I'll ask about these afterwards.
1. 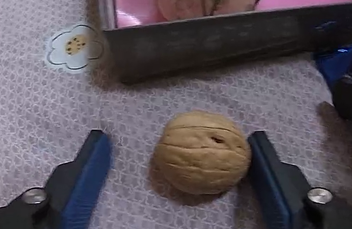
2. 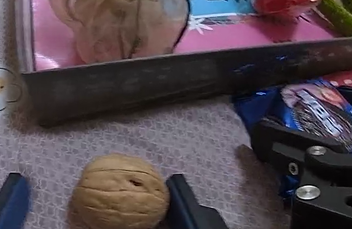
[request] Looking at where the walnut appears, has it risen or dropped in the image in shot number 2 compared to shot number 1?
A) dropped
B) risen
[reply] A)
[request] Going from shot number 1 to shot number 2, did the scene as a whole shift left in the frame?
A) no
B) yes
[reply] B)
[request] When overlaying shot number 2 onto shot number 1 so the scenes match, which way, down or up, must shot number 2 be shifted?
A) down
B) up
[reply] B)
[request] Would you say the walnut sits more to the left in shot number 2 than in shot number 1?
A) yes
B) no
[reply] A)
